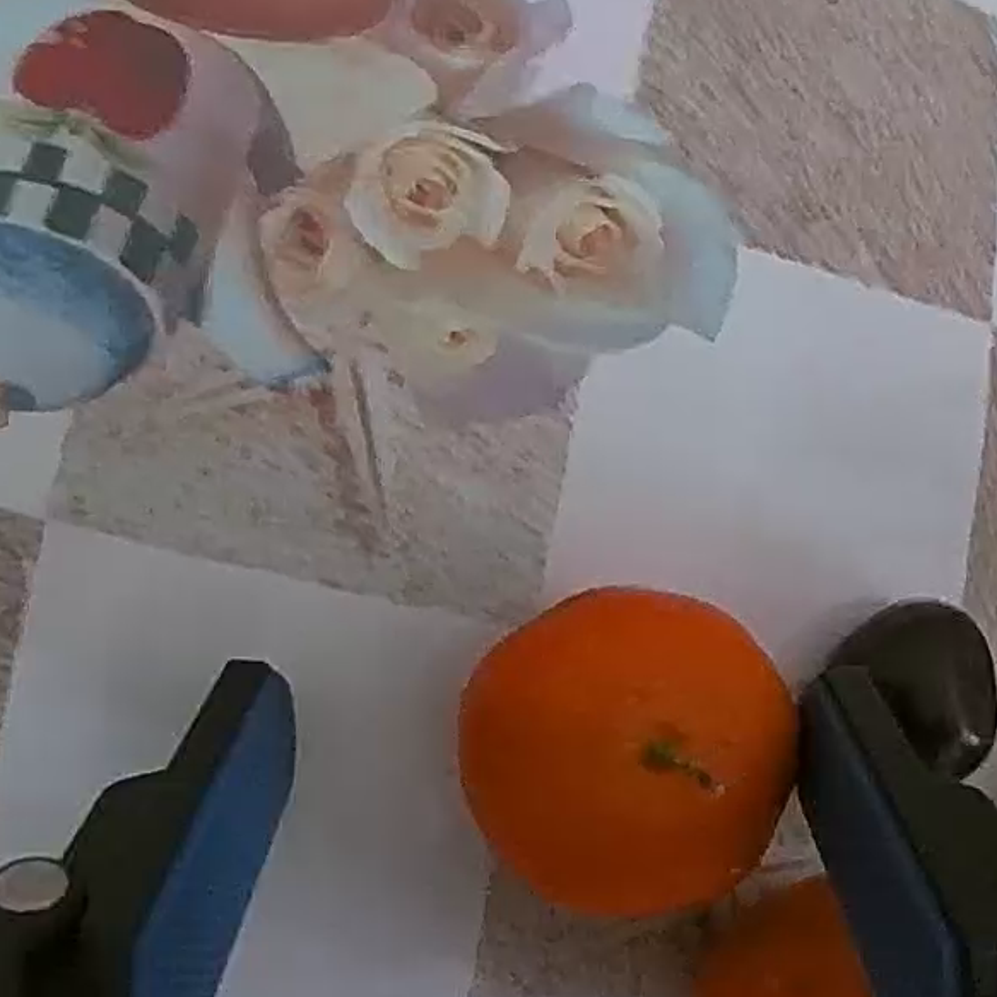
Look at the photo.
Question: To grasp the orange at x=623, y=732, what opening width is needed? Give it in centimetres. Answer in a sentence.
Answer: From the image, the width of the orange at x=623, y=732 is estimated at 3.9 cm.

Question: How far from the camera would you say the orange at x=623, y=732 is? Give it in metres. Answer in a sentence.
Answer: Measured from the camera, the orange at x=623, y=732 is 0.109 m away.

